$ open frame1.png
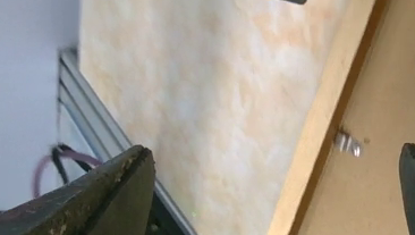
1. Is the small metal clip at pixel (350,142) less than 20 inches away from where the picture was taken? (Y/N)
Y
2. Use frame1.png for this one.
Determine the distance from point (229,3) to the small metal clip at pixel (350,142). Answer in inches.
5.2
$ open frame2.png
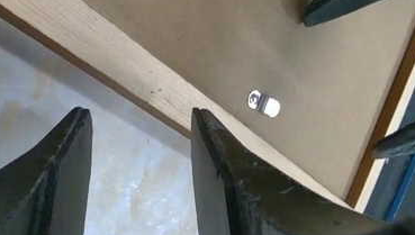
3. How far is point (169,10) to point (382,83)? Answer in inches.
7.2
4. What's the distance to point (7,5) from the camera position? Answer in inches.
4.7
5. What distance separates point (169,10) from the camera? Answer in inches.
6.8
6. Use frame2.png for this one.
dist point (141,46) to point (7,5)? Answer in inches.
1.9
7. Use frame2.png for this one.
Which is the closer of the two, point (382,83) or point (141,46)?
point (141,46)
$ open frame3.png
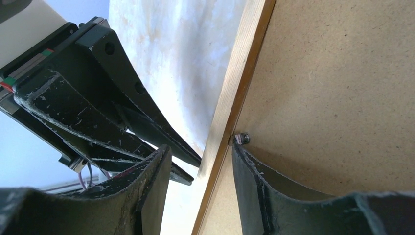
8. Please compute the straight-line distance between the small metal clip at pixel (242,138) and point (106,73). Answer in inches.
3.8
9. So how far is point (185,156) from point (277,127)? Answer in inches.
3.2
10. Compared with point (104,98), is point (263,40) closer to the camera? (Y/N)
Y
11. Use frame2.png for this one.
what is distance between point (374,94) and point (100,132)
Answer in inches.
7.6
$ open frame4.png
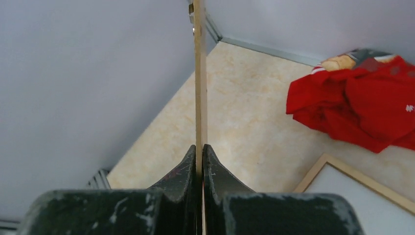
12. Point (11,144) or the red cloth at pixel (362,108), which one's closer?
red cloth at pixel (362,108)
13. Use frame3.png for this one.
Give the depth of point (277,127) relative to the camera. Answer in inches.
4.9
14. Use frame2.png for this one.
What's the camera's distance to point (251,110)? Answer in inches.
8.8
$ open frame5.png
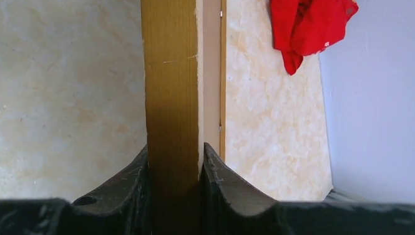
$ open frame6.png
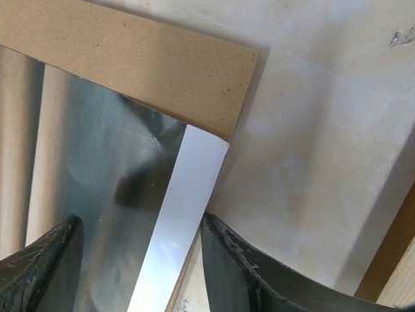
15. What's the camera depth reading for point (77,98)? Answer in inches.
5.7
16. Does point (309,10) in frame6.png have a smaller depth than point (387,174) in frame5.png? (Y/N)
Y
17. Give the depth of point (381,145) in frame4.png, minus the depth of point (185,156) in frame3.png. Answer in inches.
8.8
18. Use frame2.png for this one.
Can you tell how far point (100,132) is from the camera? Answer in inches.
7.0
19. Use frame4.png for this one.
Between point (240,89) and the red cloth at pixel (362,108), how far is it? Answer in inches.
13.5
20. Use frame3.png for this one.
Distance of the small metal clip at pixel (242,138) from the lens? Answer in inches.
5.7
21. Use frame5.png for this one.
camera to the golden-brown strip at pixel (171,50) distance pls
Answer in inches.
3.8
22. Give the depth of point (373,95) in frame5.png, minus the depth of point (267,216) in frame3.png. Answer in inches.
22.5
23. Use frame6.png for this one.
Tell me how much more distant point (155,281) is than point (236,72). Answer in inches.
1.6
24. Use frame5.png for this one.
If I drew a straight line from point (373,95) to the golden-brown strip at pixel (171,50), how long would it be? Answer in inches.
26.4
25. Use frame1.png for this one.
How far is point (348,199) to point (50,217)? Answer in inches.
6.7
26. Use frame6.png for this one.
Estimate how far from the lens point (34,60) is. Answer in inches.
5.6
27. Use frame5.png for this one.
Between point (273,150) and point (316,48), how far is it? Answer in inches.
8.6
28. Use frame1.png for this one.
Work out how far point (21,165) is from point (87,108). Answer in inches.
7.1
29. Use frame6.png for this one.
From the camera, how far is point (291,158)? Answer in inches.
5.2
